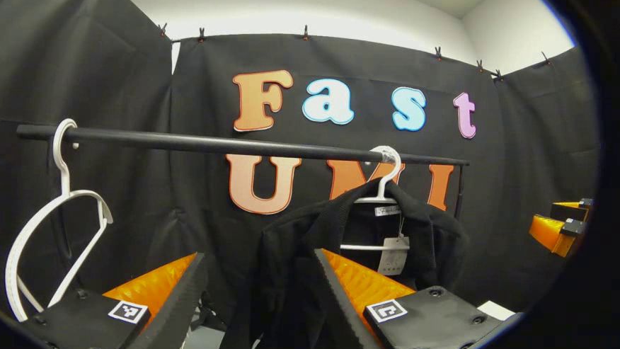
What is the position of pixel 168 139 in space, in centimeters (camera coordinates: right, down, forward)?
(-14.0, -3.7, 19.0)

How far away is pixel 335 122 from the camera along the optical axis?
98.0 centimetres

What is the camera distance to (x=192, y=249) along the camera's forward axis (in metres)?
0.956

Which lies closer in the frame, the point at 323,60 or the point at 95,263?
the point at 95,263

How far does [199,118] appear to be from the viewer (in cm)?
96.3

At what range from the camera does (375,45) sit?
104.9 centimetres

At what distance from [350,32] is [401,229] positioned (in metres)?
1.375

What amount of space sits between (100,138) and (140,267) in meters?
0.842

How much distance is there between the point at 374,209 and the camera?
36.7 centimetres

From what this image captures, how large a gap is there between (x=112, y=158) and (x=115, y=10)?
0.669 meters

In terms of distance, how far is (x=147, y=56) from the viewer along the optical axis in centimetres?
67.7

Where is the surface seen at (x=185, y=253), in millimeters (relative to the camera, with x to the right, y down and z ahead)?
(-585, 467, 940)

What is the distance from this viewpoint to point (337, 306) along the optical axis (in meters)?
0.092

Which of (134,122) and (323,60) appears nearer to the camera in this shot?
(134,122)

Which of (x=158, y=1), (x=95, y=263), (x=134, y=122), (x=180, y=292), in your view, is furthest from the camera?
(x=158, y=1)

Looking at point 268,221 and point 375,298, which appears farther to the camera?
point 268,221

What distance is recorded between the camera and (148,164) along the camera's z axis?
0.769 meters

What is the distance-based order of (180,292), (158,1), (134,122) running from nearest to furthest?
(180,292) → (134,122) → (158,1)

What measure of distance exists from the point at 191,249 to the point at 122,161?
605 mm

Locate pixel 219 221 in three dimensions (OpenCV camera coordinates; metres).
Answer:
(-0.418, 0.266, 0.991)

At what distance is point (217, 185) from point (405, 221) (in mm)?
860

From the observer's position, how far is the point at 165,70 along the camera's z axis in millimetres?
845

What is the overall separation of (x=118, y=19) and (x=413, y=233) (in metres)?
1.141
